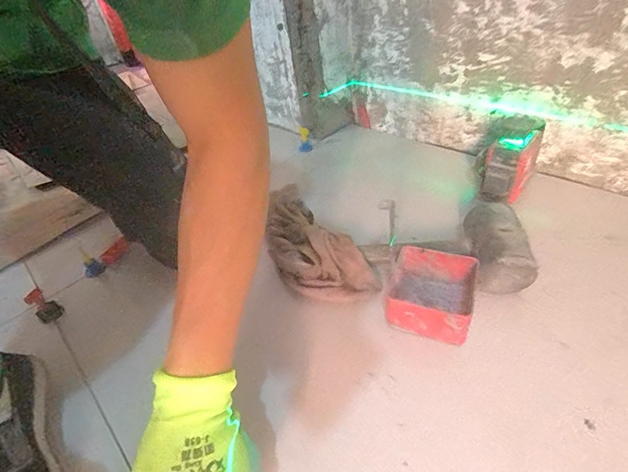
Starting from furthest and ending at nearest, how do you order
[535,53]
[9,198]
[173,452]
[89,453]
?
[9,198]
[535,53]
[89,453]
[173,452]

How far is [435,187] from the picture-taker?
0.749 metres

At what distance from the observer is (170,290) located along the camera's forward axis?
67.2 cm

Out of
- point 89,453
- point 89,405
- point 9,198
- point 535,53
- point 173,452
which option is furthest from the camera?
point 9,198

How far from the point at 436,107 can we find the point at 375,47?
18.0cm

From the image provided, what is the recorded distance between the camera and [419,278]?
513 millimetres

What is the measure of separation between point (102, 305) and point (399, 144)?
71.7 centimetres

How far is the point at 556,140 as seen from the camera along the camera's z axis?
0.641m

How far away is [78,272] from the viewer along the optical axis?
633 mm

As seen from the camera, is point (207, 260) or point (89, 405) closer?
point (207, 260)

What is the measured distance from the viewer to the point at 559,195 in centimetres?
66.3

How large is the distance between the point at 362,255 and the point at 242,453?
12.14 inches

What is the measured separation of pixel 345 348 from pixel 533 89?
0.568 metres

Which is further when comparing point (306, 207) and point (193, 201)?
point (306, 207)

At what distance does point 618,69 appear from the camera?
0.559 m

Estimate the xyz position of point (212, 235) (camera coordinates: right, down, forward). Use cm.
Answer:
(-8.0, -0.1, 27.8)

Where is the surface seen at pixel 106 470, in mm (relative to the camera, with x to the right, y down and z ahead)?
(-216, 243, 368)

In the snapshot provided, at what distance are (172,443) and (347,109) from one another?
0.820 m

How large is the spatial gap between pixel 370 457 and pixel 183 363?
21.4cm

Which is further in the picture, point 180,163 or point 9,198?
point 9,198

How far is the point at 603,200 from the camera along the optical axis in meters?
0.616

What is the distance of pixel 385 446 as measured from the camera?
1.178ft

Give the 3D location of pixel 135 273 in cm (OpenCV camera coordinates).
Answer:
(-33.4, 7.1, 66.3)
